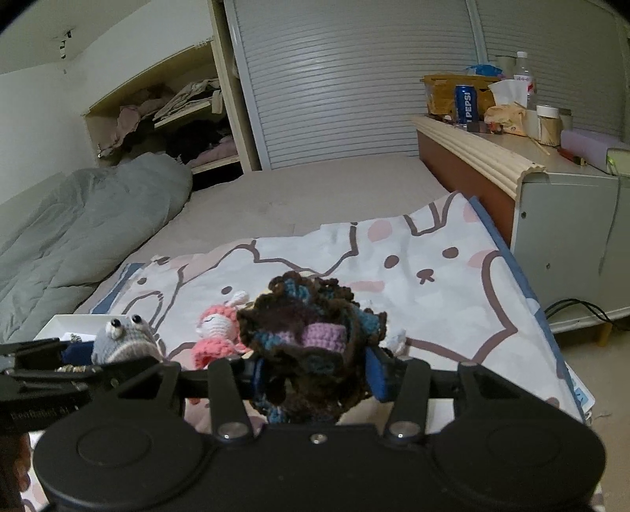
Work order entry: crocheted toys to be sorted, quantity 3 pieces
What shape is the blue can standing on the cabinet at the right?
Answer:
Cylindrical
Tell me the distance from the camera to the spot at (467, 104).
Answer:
Roughly 0.573 meters from the viewpoint.
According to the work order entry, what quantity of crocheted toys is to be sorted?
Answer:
3 pieces
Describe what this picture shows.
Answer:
A black gripper holds a dark crocheted item with blue and purple parts above a bed covered by a white cartoon-print cloth, with other crocheted toys, a grey duvet, shelves and a cluttered cabinet around it.
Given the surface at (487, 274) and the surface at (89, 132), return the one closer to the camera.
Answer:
The surface at (487, 274).
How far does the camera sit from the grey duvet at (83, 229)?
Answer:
0.688 meters from the camera.
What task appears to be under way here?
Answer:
A gripper is picking up or moving a crocheted item on a bed.
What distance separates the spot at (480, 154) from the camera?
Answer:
About 0.363 meters from the camera.
